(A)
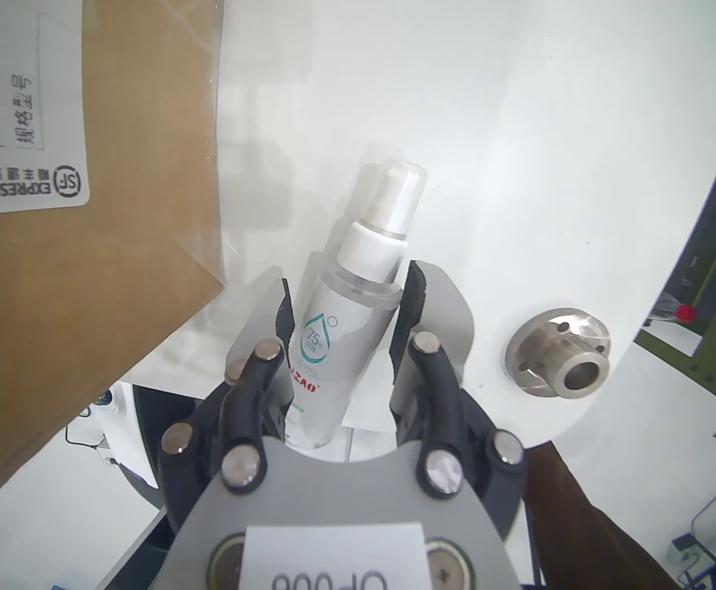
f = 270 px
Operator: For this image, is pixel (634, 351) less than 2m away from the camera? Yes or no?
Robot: yes
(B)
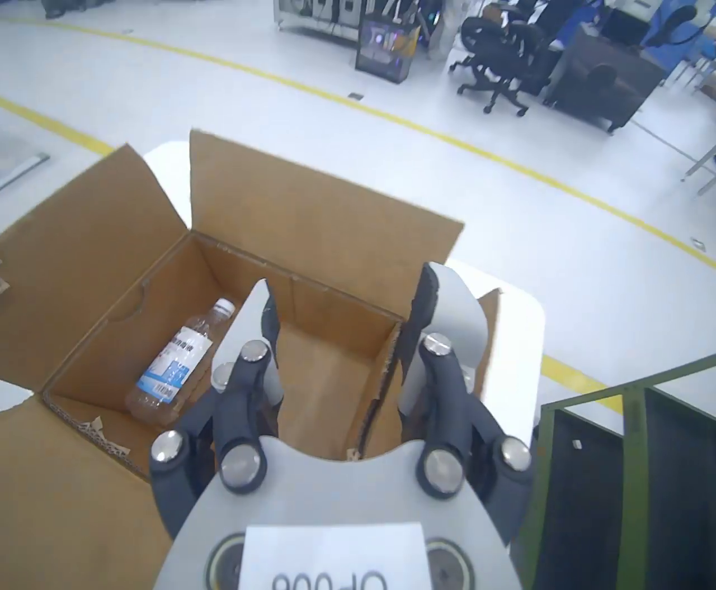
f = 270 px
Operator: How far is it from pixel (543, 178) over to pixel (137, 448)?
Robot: around 2.536m
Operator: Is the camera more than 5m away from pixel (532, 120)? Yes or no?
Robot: no
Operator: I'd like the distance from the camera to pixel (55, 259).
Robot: around 0.220m
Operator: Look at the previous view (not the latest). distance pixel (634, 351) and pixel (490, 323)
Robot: around 1.195m
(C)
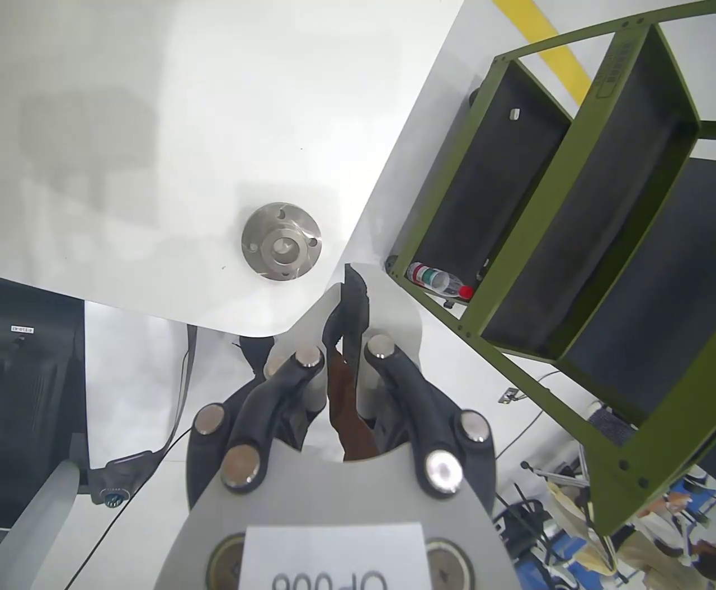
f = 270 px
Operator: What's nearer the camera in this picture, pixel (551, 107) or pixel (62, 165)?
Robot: pixel (62, 165)
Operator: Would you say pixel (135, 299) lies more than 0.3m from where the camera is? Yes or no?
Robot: no
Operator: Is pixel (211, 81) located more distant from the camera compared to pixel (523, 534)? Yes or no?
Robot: no
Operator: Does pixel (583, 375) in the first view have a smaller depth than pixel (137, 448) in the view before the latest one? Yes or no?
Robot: yes
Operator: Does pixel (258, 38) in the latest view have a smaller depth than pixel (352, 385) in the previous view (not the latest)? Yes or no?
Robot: yes
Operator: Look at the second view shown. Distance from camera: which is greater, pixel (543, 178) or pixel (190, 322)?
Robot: pixel (543, 178)
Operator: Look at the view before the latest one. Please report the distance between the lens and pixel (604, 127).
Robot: around 2.608m
